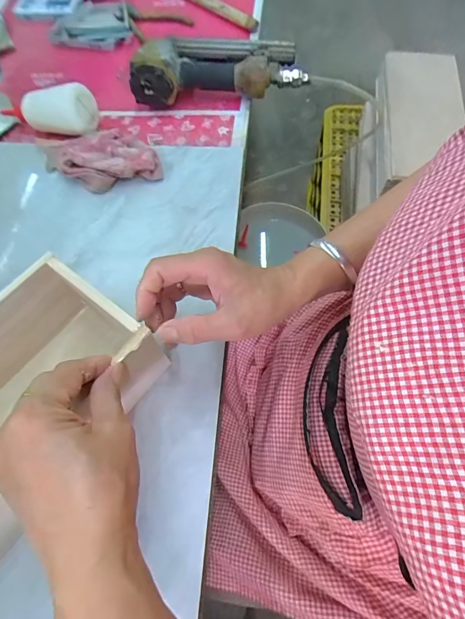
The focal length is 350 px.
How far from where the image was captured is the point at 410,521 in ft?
0.490

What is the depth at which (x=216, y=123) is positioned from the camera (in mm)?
521

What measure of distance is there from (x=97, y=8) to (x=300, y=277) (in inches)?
29.17

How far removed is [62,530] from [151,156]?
0.415m

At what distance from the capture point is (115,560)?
0.171 m

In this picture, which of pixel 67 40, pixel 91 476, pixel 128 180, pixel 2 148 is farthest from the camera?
pixel 67 40

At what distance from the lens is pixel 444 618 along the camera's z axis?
13.8 cm

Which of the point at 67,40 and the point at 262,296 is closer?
the point at 262,296

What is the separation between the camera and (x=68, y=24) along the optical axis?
2.217 feet

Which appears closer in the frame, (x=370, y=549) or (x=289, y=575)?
(x=370, y=549)

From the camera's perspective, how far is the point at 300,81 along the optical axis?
513 millimetres

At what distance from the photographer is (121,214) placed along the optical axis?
17.60 inches

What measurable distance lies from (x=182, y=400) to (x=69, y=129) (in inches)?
16.85

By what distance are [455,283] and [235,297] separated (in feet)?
0.495

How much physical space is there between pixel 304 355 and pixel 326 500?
0.131 metres

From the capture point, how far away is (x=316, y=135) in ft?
5.277

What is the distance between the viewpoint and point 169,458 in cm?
32.4

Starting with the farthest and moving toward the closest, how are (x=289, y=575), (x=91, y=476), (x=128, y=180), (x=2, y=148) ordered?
1. (x=2, y=148)
2. (x=128, y=180)
3. (x=289, y=575)
4. (x=91, y=476)

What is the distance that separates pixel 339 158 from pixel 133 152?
71.5cm

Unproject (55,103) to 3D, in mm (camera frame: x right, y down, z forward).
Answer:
(-238, -276, 475)

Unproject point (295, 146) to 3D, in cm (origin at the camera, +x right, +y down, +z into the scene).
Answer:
(27.9, -72.0, 156.3)

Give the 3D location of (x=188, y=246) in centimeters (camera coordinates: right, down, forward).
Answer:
(-5.2, -7.5, 42.1)

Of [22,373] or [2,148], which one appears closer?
[22,373]
